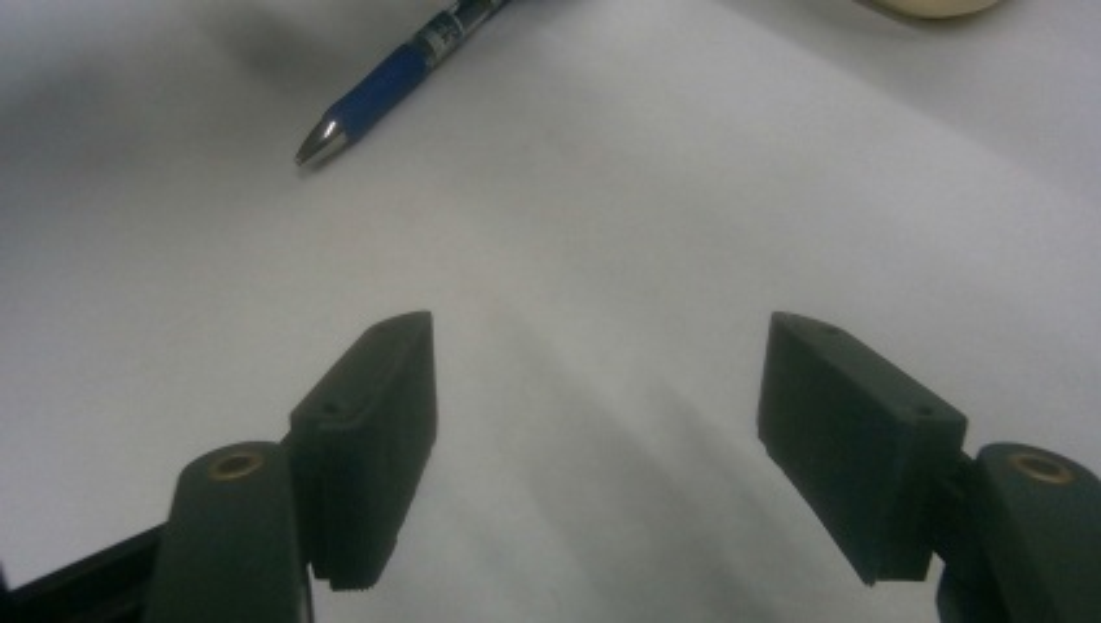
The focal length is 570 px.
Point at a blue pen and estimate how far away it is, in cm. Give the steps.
Pixel: (390, 84)
Edges: (382, 62), (410, 93)
Apparent size = sqrt((410 - 382)**2 + (93 - 62)**2) = 42 px
True size ~ 1.3 cm
Depth = focal length * true size / apparent size = 570 * 1.3 / 42 = 17.6 cm
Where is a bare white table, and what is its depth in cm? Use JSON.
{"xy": [585, 195], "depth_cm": 16.4}
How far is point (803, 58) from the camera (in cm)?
18.7
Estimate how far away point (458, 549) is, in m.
0.119
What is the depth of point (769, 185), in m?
0.161
